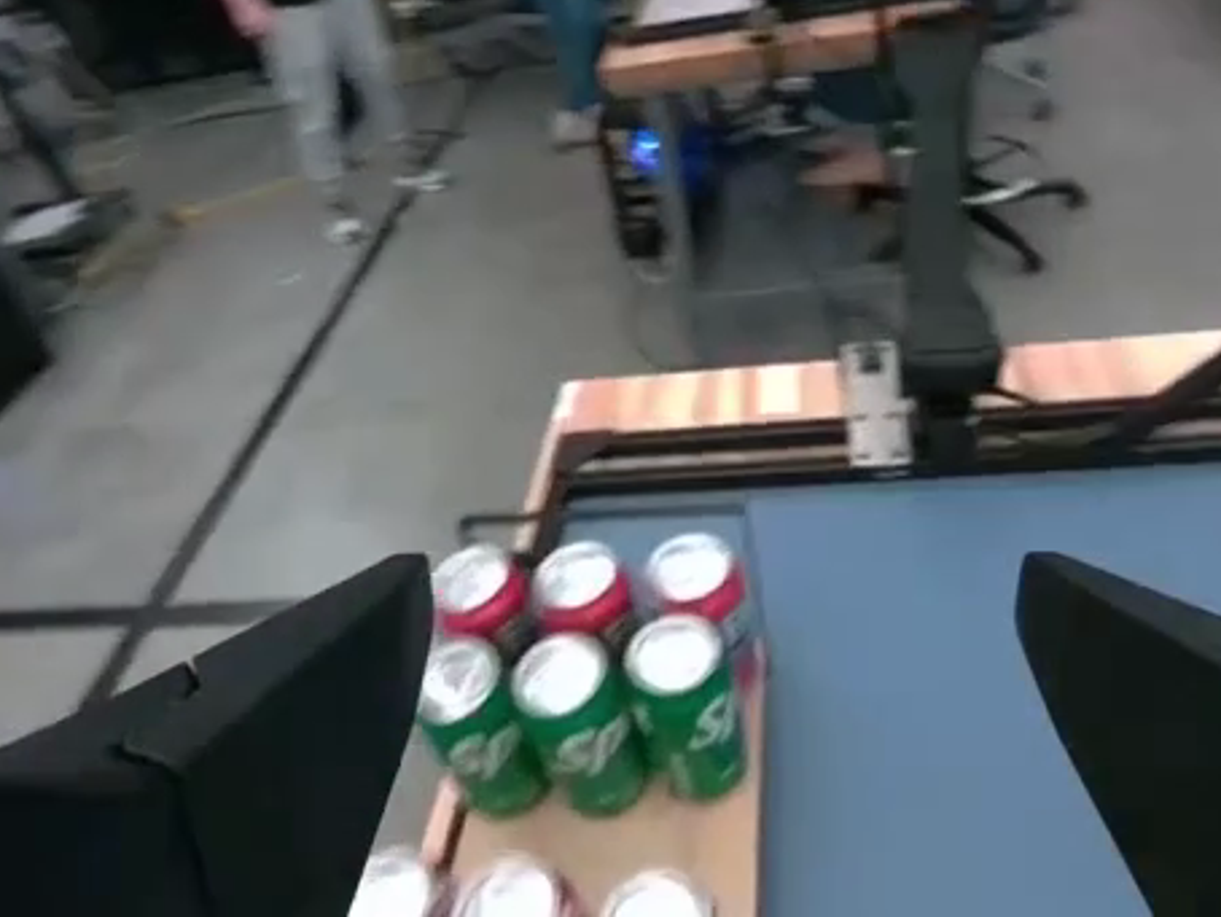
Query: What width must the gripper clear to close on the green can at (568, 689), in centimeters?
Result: 5.7 centimeters.
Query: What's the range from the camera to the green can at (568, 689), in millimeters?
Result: 499 millimeters.
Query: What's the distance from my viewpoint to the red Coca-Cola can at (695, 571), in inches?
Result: 21.8 inches.
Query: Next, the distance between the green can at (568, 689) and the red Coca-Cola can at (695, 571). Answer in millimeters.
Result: 110 millimeters.
